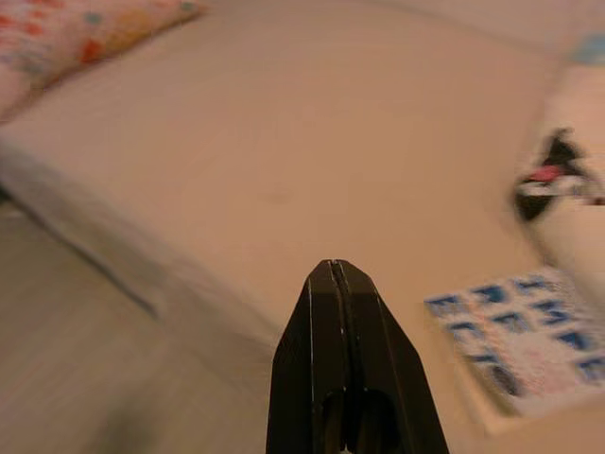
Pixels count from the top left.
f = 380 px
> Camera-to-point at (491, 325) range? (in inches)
15.0 inches
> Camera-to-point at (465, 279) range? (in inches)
16.7 inches
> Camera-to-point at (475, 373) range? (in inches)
13.8 inches
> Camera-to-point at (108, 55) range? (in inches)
32.3 inches
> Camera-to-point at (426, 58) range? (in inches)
30.7 inches
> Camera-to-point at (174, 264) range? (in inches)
17.9 inches
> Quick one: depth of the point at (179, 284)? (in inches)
17.8 inches
